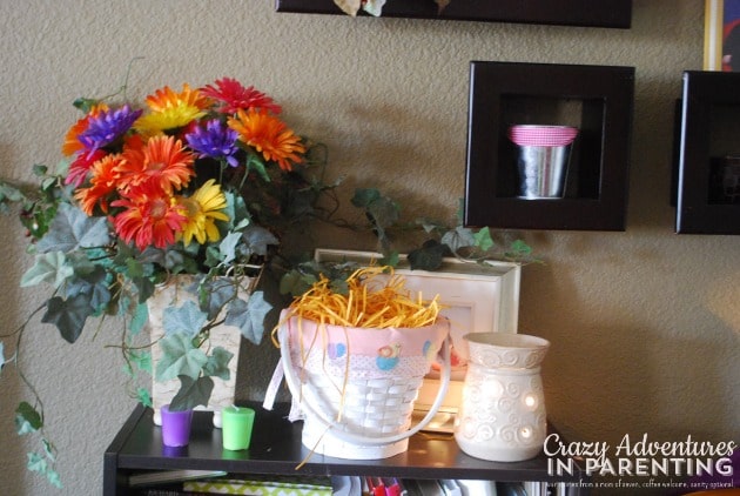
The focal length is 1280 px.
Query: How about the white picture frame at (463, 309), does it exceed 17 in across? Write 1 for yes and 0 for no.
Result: 0
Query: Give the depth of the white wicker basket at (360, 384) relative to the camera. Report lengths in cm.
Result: 140.0 cm
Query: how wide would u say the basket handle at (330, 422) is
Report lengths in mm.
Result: 168 mm
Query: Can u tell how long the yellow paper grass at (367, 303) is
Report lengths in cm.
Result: 16.4 cm
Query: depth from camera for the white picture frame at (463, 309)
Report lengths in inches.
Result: 62.9 in
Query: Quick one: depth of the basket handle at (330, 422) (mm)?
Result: 1402 mm
